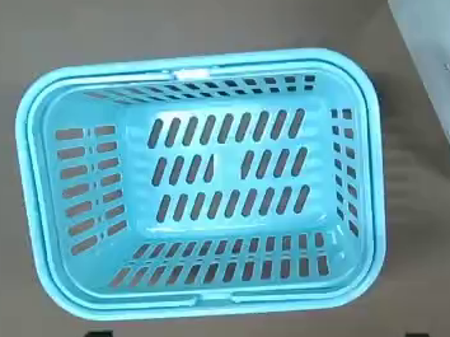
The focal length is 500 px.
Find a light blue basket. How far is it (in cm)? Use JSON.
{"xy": [197, 66], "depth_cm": 42.5}
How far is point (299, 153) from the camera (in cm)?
61.0
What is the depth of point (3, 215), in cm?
62.9
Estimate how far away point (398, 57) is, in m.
0.593
